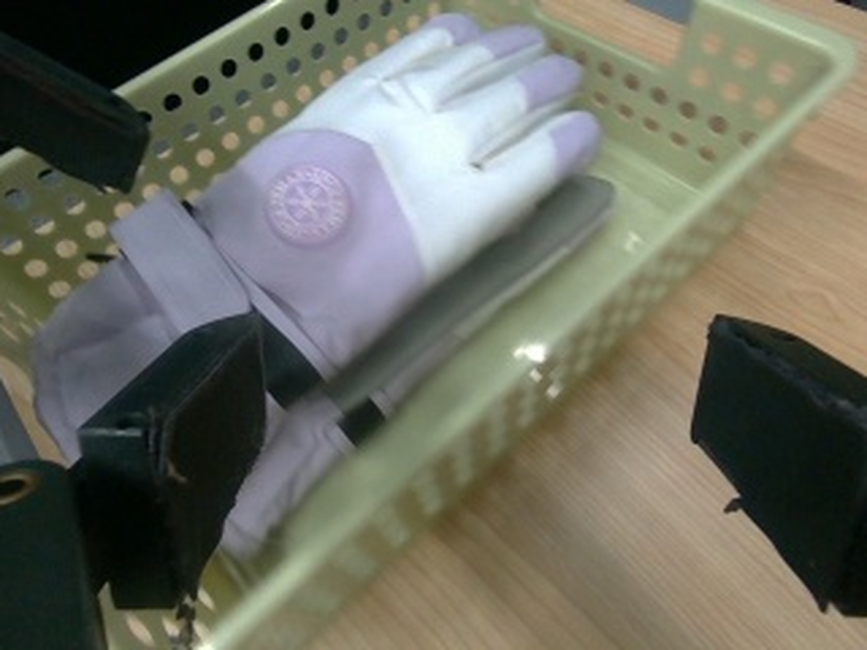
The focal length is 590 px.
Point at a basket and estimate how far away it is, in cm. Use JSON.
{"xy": [703, 115], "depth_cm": 25.1}
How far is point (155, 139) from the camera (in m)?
0.261
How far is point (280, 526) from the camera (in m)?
0.219
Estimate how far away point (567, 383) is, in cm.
21.9
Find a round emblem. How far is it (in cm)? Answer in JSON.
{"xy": [310, 201], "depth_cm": 20.7}
